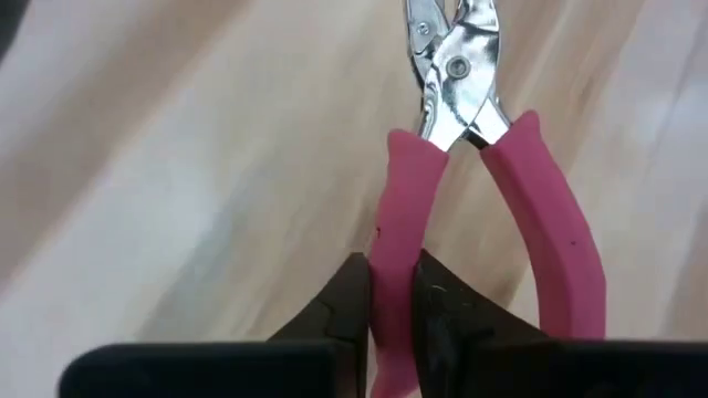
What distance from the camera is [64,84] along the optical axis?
13.5cm

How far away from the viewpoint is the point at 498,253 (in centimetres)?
17.1

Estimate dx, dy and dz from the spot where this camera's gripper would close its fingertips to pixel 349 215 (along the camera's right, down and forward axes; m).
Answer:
(-0.013, -0.014, 0.046)

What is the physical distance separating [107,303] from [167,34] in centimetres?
10.8

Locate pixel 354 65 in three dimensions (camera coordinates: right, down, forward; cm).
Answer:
(-0.1, -6.3, 16.4)

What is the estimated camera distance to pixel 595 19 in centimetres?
20.3

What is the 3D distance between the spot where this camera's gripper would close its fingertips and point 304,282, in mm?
51

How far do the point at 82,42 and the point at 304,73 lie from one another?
0.09 metres

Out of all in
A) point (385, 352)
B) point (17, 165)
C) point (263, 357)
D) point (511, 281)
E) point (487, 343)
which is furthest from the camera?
point (511, 281)

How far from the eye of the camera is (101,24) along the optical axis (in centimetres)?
14.1

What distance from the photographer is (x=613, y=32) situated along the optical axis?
0.20 metres

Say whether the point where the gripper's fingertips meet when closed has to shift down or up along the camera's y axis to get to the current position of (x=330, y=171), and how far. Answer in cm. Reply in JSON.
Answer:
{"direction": "up", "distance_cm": 3.2}

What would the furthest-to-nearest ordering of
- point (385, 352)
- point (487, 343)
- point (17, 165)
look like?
point (17, 165), point (385, 352), point (487, 343)

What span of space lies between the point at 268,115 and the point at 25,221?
3.76 inches

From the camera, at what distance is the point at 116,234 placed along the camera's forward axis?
0.13 metres

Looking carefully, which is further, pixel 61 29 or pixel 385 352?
pixel 61 29

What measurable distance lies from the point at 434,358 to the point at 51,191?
0.14 meters

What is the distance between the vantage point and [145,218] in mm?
136

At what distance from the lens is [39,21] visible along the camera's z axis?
0.445 feet

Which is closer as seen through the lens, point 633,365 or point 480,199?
point 633,365

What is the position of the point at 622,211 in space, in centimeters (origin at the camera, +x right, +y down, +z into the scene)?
(14.4, 0.5, 19.2)

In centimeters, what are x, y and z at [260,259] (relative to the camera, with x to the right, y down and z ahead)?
(-3.9, 2.3, 14.5)

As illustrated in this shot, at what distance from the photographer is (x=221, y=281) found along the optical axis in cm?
14.0

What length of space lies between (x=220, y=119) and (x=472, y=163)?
11.6 centimetres

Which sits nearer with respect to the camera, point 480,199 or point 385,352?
point 385,352

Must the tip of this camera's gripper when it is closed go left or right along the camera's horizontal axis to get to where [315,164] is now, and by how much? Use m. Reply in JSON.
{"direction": "left", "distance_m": 0.028}

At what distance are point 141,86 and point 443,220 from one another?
0.457 ft
